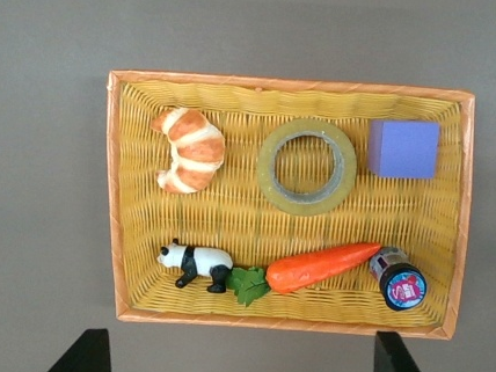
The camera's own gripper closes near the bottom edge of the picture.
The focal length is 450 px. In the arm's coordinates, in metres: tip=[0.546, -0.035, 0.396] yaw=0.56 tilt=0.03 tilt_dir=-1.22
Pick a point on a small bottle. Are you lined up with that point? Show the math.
Small bottle: pixel (401, 281)
Where the gripper would land: (264, 200)
Offset right in the picture ~ 0.148 m
Offset up in the picture ~ -0.079 m
Picture right, in the arm's axes = (cos(yaw), sin(yaw)) = (cos(0.56), sin(0.56)) = (0.847, 0.531)
Picture up, in the arm's axes = (-sin(yaw), cos(yaw)) = (-0.531, 0.847)
Move = offset right * picture right + offset up * picture up = 0.148 * (0.847, 0.531) + (-0.079) * (-0.531, 0.847) = (0.167, 0.012) m
Target = tip + move = (0.546, -0.035) + (0.167, 0.012) = (0.713, -0.023) m
Length of the move = sqrt(0.167**2 + 0.012**2) = 0.167 m
Lined up (within 0.02 m)? 0.167 >= 0.02, so no
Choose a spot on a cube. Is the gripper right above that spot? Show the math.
Cube: pixel (403, 147)
Where the gripper would land: (264, 200)
Offset right in the picture ~ 0.152 m
Offset up in the picture ~ 0.064 m
Picture right, in the arm's axes = (cos(yaw), sin(yaw)) = (cos(0.56), sin(0.56)) = (0.847, 0.531)
Picture up, in the arm's axes = (-sin(yaw), cos(yaw)) = (-0.531, 0.847)
Move = offset right * picture right + offset up * picture up = 0.152 * (0.847, 0.531) + 0.064 * (-0.531, 0.847) = (0.095, 0.135) m
Target = tip + move = (0.546, -0.035) + (0.095, 0.135) = (0.641, 0.100) m
Length of the move = sqrt(0.095**2 + 0.135**2) = 0.165 m
Lined up (within 0.02 m)? 0.165 >= 0.02, so no
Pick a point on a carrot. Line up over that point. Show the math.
Carrot: pixel (293, 272)
Where the gripper would land: (264, 200)
Offset right in the picture ~ 0.034 m
Offset up in the picture ~ -0.084 m
Picture right, in the arm's axes = (cos(yaw), sin(yaw)) = (cos(0.56), sin(0.56)) = (0.847, 0.531)
Picture up, in the arm's axes = (-sin(yaw), cos(yaw)) = (-0.531, 0.847)
Move = offset right * picture right + offset up * picture up = 0.034 * (0.847, 0.531) + (-0.084) * (-0.531, 0.847) = (0.073, -0.053) m
Target = tip + move = (0.546, -0.035) + (0.073, -0.053) = (0.619, -0.088) m
Length of the move = sqrt(0.073**2 + (-0.053)**2) = 0.090 m
Lined up already (within 0.02 m)? 0.090 >= 0.02, so no
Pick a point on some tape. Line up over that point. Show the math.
Tape: pixel (321, 201)
Where the gripper would land: (264, 200)
Offset right in the picture ~ 0.066 m
Offset up in the picture ~ 0.005 m
Picture right, in the arm's axes = (cos(yaw), sin(yaw)) = (cos(0.56), sin(0.56)) = (0.847, 0.531)
Picture up, in the arm's axes = (-sin(yaw), cos(yaw)) = (-0.531, 0.847)
Move = offset right * picture right + offset up * picture up = 0.066 * (0.847, 0.531) + 0.005 * (-0.531, 0.847) = (0.053, 0.039) m
Target = tip + move = (0.546, -0.035) + (0.053, 0.039) = (0.599, 0.004) m
Length of the move = sqrt(0.053**2 + 0.039**2) = 0.066 m
Lined up already (within 0.02 m)? 0.066 >= 0.02, so no
